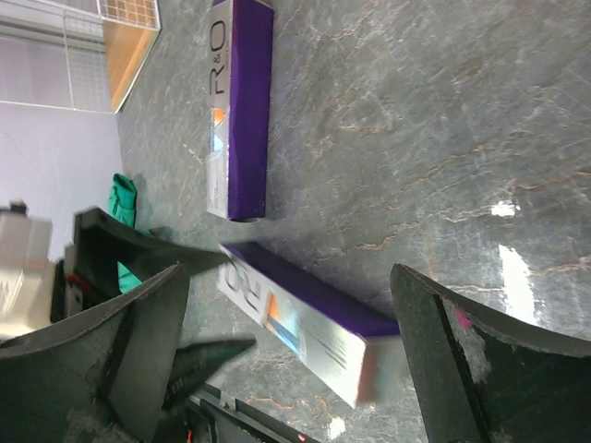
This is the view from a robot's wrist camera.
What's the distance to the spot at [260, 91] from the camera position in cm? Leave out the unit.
32.0
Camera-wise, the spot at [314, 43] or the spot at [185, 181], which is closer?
spot at [314, 43]
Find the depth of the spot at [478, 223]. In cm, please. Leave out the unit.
19.1
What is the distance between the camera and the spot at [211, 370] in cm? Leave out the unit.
26.2
